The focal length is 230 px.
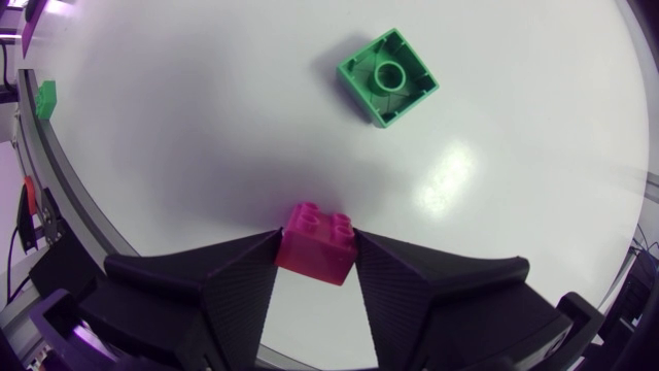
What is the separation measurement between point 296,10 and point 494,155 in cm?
13.8

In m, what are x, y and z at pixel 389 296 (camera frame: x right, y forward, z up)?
(0.026, 0.076, -0.046)

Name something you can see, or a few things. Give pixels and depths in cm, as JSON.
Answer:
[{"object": "magenta brick", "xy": [320, 240], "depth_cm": 11.3}, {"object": "upturned green brick", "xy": [388, 76], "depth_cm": 9.4}]

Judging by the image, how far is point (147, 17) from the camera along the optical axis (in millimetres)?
101

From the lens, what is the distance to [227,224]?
12.5 centimetres

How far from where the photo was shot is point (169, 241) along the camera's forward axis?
0.429 feet

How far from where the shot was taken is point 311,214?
0.12 metres

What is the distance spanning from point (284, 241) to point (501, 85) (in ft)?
0.51

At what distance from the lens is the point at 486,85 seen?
10.3 centimetres

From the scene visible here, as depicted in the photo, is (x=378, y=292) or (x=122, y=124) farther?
(x=122, y=124)

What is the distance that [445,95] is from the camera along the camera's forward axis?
0.11 metres

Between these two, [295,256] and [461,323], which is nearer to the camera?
[461,323]

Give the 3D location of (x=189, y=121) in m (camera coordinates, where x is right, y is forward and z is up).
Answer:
(-0.073, 0.114, 0.029)

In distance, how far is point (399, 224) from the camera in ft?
0.40

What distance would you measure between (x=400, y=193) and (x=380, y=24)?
0.09 m

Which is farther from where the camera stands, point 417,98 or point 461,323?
point 417,98

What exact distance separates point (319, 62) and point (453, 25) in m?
0.08

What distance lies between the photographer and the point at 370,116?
0.10 m
